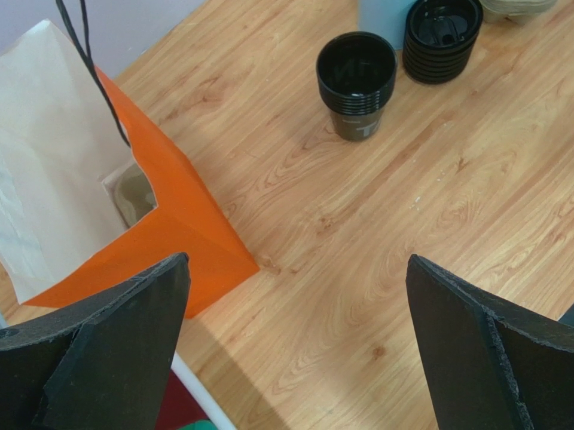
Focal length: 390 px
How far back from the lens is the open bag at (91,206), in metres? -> ~0.456 metres
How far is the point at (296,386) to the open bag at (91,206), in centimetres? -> ~32.1 centimetres
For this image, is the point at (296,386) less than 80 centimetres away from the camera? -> yes
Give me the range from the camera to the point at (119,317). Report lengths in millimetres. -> ~93 millimetres
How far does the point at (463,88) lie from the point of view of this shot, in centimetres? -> ~53.7 centimetres
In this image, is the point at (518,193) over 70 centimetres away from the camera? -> no
